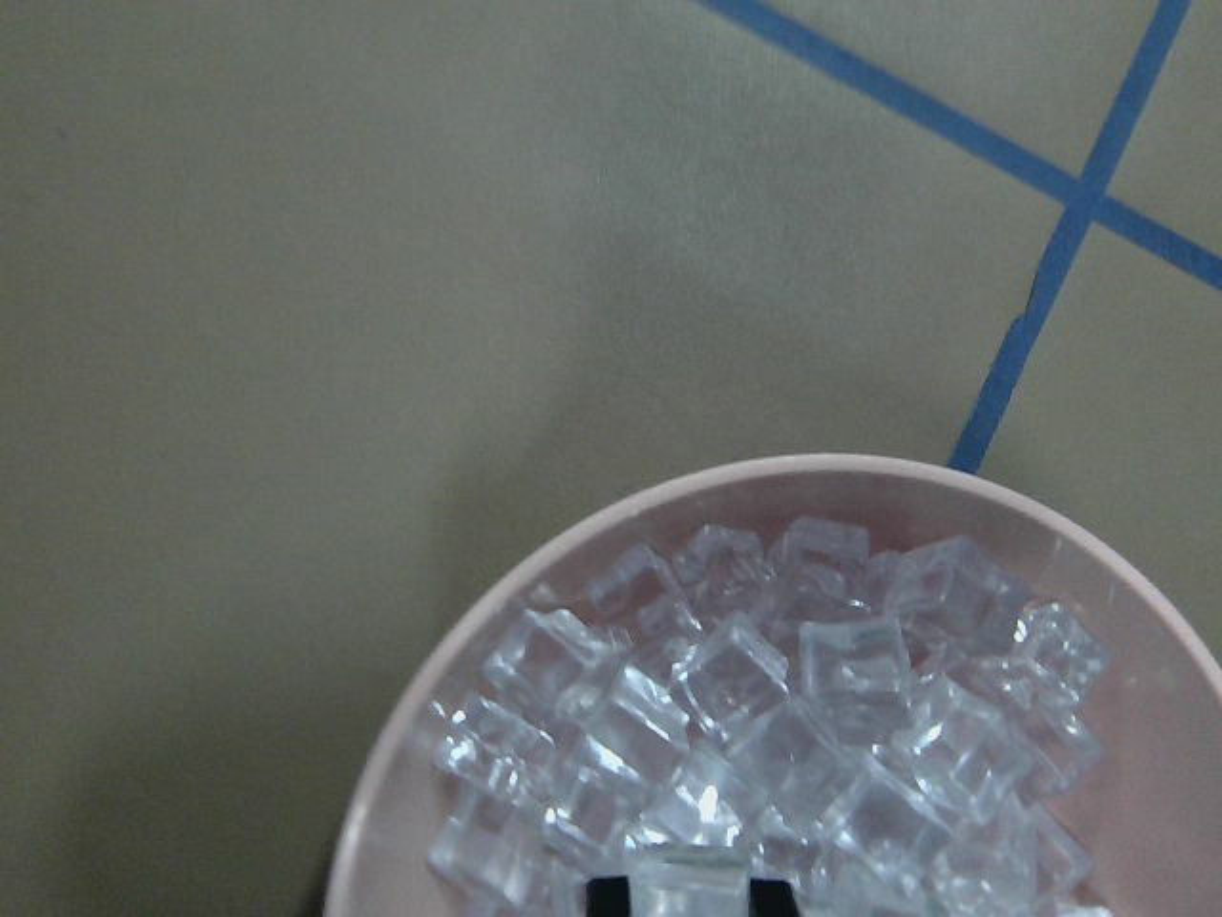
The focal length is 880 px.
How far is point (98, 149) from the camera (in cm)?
26.1
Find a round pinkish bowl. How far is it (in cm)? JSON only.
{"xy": [1148, 807], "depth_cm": 21.7}
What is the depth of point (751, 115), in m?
0.281
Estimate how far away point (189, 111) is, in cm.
26.4
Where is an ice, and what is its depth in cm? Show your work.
Position in the image: (732, 679)
Opposite edges: (695, 715), (768, 647)
Size in the image = √((768 − 695)² + (715 − 647)²) = 100 px
True size ≈ 2.5 cm
Distance from the camera = focal length × true size / size in the image = 880 × 2.5 / 100 = 22.0 cm
